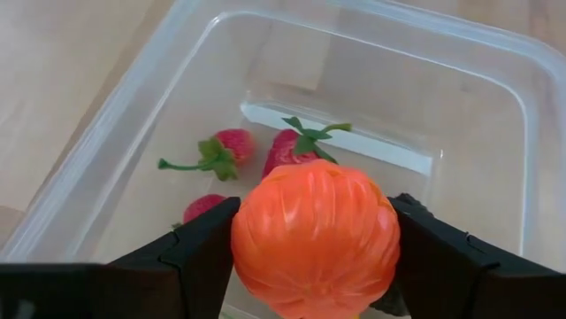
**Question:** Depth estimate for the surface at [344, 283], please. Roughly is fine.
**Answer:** approx. 0.08 meters

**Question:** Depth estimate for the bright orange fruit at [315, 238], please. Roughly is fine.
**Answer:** approx. 0.08 meters

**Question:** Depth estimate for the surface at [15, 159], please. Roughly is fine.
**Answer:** approx. 0.18 meters

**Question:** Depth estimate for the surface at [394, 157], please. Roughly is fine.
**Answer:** approx. 0.18 meters

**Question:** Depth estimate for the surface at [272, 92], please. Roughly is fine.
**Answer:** approx. 0.19 meters

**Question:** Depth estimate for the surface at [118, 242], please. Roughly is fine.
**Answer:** approx. 0.16 meters

